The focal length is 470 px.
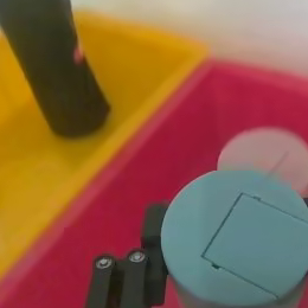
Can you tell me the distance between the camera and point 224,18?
36.0 centimetres

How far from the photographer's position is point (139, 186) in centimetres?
29.0

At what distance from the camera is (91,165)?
27.4 cm

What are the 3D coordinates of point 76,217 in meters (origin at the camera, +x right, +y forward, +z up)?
(-0.040, 0.253, -0.033)

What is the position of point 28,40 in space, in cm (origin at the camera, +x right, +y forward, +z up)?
(-8.2, 31.6, 7.5)

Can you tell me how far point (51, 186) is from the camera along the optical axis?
36.2 cm

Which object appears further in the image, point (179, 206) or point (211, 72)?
point (211, 72)

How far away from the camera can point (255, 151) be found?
0.24 m

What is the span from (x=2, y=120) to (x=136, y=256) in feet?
0.98

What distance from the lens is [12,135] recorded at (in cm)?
40.6

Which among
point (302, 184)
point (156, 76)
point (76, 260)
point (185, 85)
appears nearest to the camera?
point (302, 184)

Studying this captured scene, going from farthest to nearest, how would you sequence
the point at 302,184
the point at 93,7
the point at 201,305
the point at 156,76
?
1. the point at 93,7
2. the point at 156,76
3. the point at 302,184
4. the point at 201,305

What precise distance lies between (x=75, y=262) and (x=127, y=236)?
4.3 centimetres

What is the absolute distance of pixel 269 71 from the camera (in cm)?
30.0

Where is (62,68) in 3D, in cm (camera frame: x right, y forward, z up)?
(-6.4, 33.7, 6.1)

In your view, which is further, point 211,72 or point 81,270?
point 211,72

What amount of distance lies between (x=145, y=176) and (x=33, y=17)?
0.12 m

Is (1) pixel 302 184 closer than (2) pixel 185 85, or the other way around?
(1) pixel 302 184

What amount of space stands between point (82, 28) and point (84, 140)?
9.2 centimetres

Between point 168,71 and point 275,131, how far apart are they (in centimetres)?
13.3

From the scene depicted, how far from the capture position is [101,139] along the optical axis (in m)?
0.38

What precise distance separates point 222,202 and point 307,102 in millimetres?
151

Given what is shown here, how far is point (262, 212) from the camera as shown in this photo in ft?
0.50
